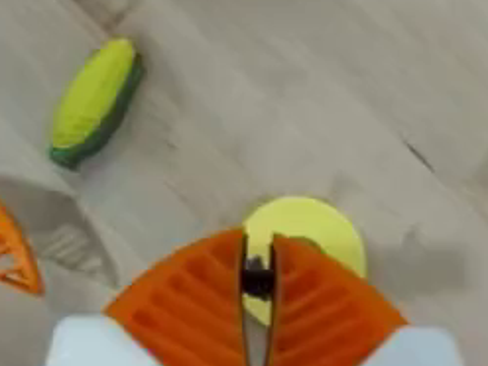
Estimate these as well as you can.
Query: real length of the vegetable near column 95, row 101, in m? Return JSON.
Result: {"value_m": 0.092}
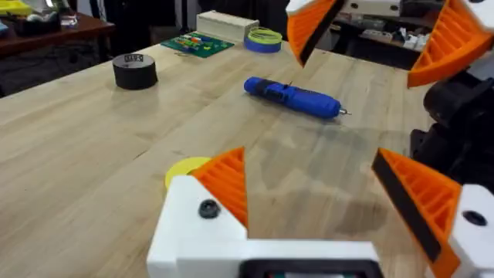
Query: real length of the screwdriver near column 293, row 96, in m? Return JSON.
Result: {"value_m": 0.221}
